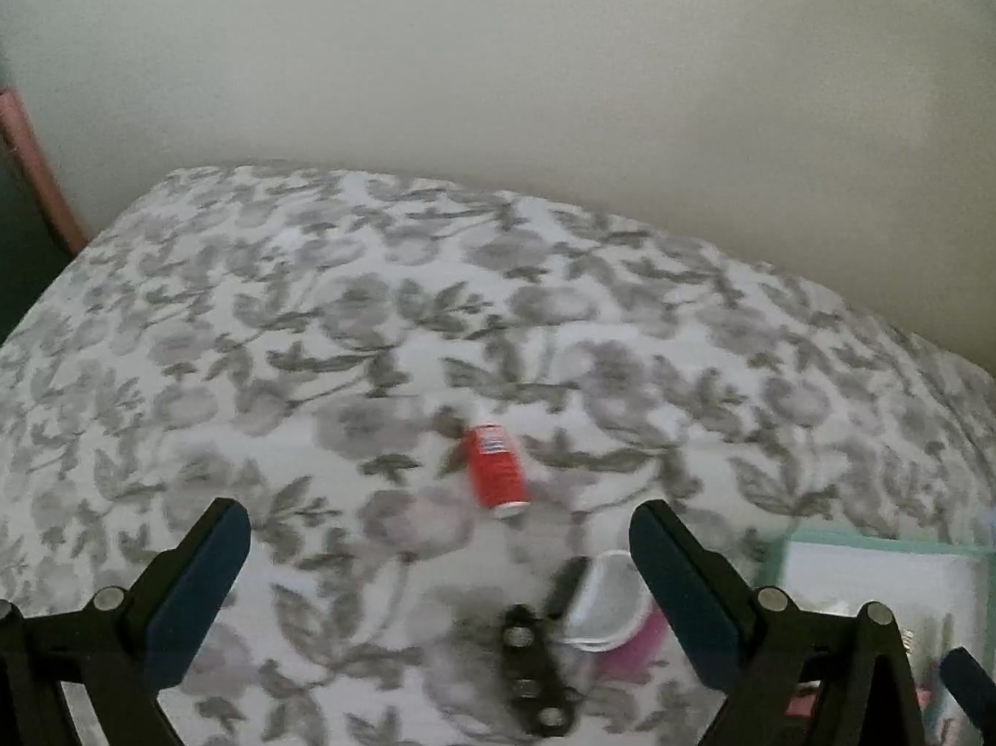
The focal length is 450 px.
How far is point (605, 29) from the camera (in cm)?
29.5
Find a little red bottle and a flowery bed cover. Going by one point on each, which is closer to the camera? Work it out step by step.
Little red bottle: at (497, 469), depth ~ 25.2 cm
Flowery bed cover: at (366, 325), depth ~ 35.2 cm
Depths: 25.2 < 35.2
Closer: little red bottle
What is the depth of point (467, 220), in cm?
41.7
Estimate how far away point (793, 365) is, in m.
0.282
